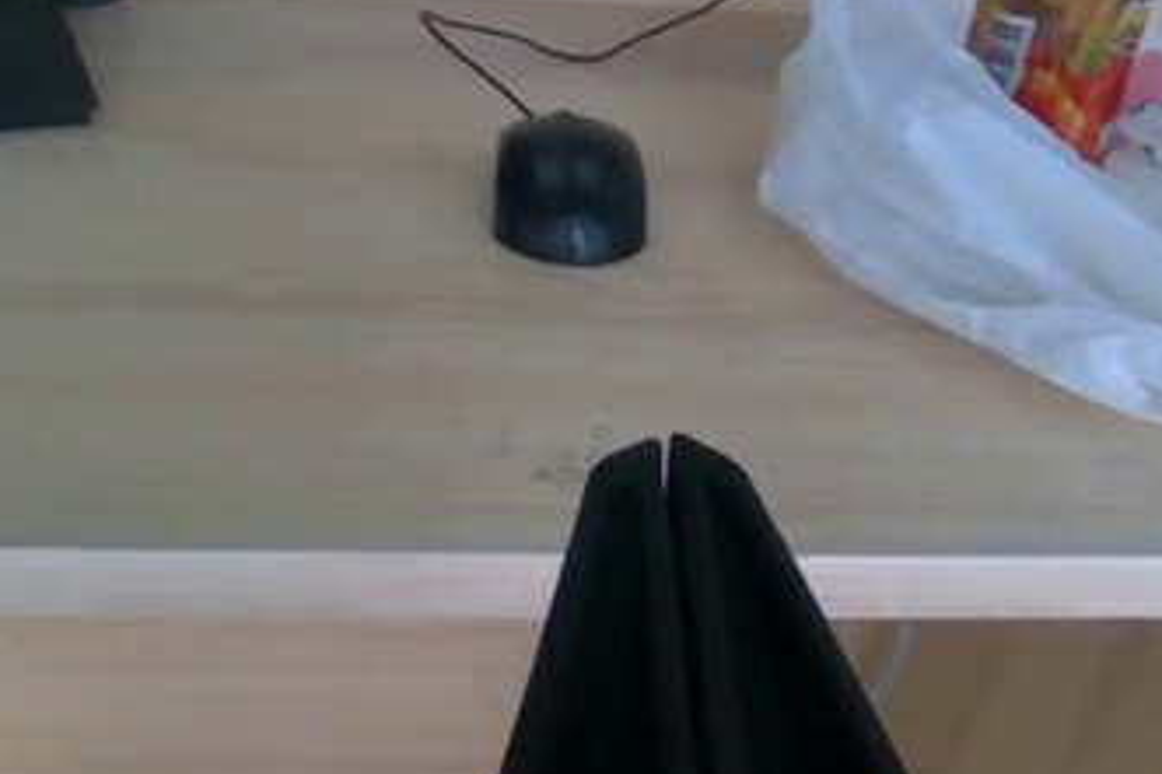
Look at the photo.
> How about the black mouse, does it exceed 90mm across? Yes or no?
no
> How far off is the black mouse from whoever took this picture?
375mm
